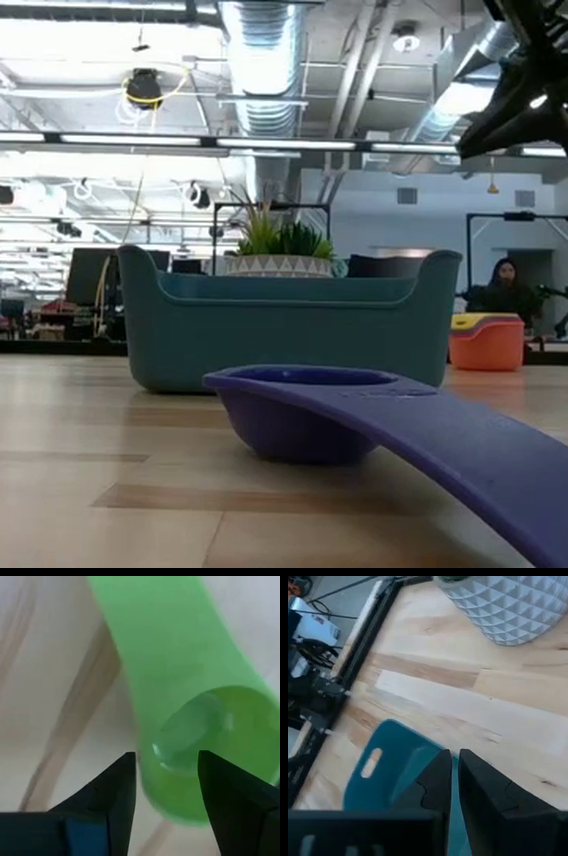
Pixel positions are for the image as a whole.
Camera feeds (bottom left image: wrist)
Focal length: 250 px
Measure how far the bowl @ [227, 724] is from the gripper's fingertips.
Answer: About 5.4 centimeters straight-line.
